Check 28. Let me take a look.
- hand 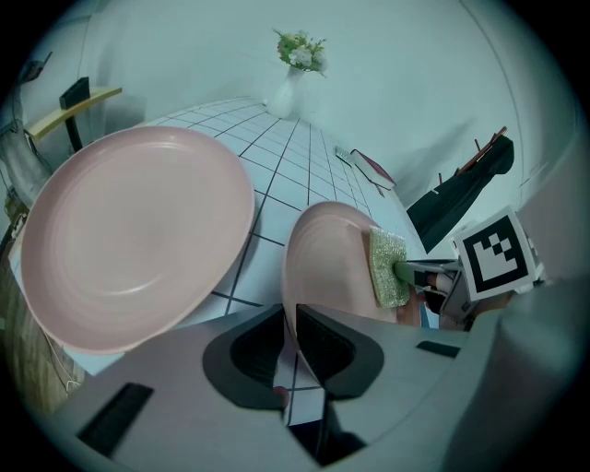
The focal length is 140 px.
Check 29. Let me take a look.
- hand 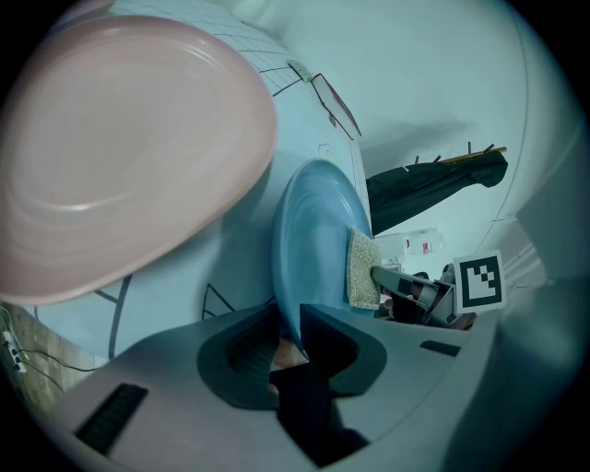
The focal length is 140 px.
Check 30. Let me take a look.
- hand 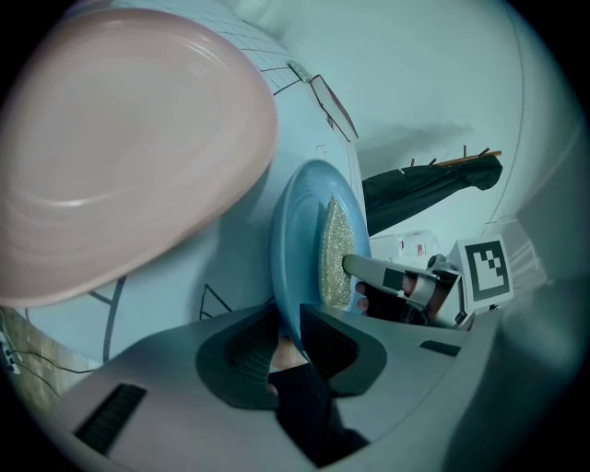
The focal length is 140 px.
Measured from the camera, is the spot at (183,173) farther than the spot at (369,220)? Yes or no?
No
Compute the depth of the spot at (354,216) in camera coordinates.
Around 23.8 cm
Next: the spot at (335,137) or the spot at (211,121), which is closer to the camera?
The spot at (211,121)
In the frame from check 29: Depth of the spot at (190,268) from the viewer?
Around 6.9 cm
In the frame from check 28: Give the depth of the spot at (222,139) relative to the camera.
Around 21.3 cm
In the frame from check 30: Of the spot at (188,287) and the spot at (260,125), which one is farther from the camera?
The spot at (260,125)
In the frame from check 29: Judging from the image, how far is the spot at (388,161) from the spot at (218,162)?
Around 114.4 cm
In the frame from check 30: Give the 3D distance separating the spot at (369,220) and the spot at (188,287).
Around 94.7 cm
